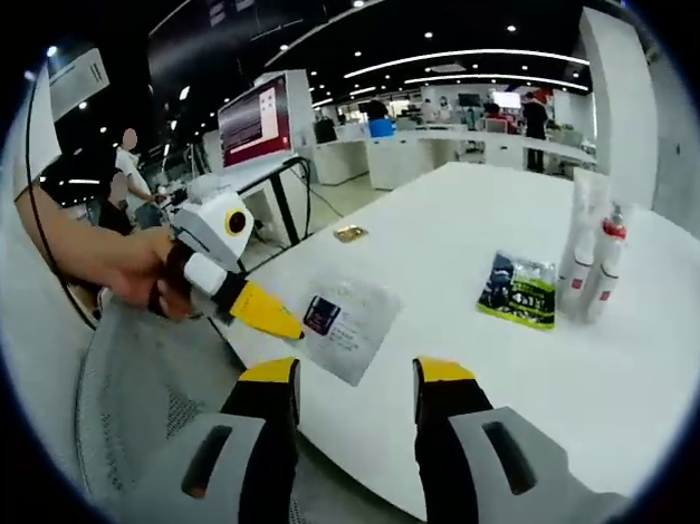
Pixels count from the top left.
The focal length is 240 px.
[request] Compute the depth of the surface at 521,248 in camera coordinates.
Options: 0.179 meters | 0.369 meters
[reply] 0.369 meters
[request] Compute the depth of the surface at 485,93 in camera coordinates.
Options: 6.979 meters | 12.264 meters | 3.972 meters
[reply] 3.972 meters
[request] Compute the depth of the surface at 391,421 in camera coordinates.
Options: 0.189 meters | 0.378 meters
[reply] 0.189 meters
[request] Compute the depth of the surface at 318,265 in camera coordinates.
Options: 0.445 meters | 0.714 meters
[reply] 0.445 meters
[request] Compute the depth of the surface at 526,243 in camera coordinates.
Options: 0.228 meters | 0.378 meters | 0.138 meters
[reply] 0.378 meters
